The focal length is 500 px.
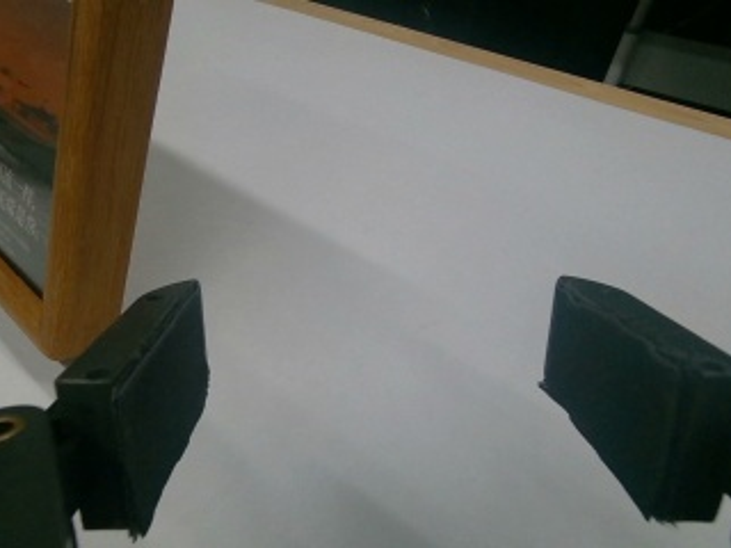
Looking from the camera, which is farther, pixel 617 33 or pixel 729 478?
pixel 617 33

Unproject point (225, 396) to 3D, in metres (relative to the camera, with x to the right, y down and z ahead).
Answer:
(-0.045, 0.039, 0.157)

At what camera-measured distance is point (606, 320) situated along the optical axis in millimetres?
82

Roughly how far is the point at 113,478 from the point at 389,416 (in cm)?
10.5

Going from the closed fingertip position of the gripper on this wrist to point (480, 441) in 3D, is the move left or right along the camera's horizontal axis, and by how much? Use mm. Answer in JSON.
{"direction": "right", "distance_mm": 33}

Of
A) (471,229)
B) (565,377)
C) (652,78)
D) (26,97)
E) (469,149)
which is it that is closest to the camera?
(565,377)

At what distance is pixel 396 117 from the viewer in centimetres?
31.0

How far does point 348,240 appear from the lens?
0.219 m

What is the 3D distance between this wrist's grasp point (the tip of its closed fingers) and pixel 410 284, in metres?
0.092

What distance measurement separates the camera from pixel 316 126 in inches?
11.58

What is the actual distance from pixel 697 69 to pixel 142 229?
1.675 metres

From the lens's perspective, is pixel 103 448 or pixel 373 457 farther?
pixel 373 457

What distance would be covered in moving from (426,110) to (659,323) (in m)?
0.265

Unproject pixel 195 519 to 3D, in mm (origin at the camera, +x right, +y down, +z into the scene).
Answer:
(-46, 66, 130)

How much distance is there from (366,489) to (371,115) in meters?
0.234

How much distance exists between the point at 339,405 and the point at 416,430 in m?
0.026

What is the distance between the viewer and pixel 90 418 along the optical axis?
0.061 metres

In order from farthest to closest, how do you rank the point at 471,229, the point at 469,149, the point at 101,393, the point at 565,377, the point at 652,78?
the point at 652,78
the point at 469,149
the point at 471,229
the point at 565,377
the point at 101,393

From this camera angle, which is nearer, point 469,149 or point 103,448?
point 103,448

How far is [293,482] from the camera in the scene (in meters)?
0.140

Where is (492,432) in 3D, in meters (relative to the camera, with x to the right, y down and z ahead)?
(0.039, 0.050, 0.158)

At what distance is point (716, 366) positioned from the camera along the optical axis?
6.8cm

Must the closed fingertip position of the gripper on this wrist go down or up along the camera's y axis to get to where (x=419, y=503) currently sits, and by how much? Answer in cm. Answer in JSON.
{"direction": "down", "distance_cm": 5.8}

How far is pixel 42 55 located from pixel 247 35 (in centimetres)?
29.8

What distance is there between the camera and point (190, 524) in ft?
0.422

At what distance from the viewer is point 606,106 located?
34.9 centimetres

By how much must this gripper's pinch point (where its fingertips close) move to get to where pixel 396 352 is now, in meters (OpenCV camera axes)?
(0.009, 0.021, 0.064)
